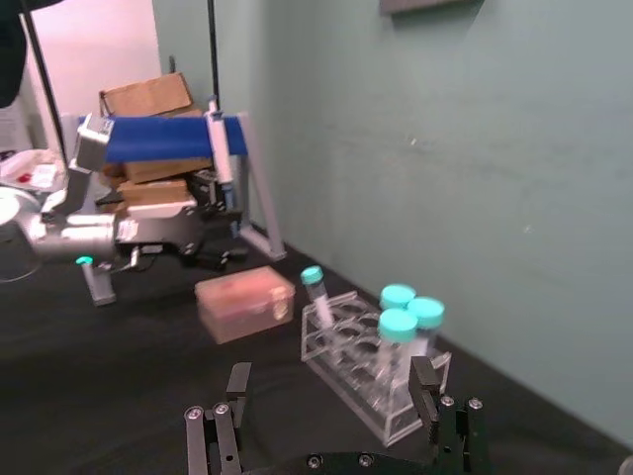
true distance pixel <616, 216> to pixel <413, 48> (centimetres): 55.1
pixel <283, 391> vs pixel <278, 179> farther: pixel <278, 179>
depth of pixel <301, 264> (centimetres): 74.1
